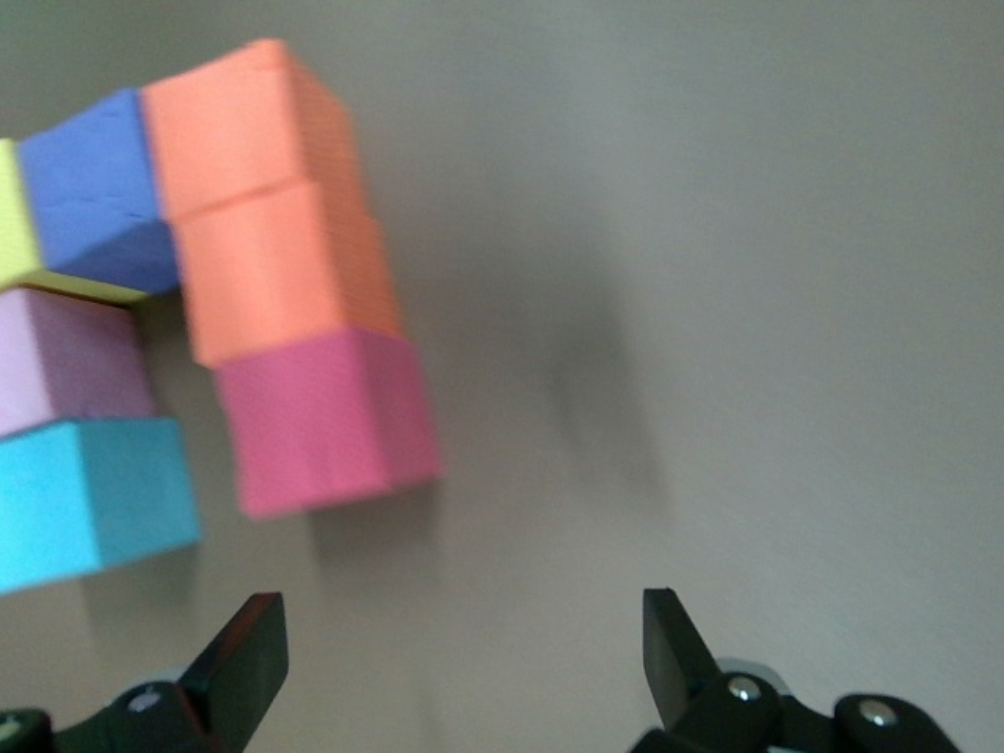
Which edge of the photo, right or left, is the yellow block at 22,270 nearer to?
Left.

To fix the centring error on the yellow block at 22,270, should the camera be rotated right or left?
Left.

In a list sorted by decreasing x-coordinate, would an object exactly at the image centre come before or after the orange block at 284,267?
Before.

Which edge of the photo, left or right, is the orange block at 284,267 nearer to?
Left.

